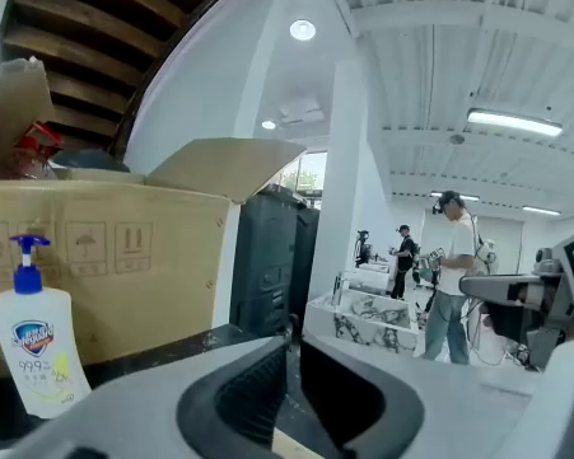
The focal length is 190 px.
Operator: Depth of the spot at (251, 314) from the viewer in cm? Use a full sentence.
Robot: The z-distance from the camera to the spot at (251, 314) is 91.0 centimeters.
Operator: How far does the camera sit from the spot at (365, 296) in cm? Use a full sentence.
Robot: The z-distance from the camera to the spot at (365, 296) is 101.7 centimeters.
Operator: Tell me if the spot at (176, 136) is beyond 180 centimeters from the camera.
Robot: no
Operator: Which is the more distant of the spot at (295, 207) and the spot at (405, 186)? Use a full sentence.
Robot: Between the spot at (295, 207) and the spot at (405, 186), the more distant from the lens is the spot at (405, 186).
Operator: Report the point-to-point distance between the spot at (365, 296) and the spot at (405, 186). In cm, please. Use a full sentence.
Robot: The spot at (365, 296) and the spot at (405, 186) sit about 390.9 centimeters from each other.
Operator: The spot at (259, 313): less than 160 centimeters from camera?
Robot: yes
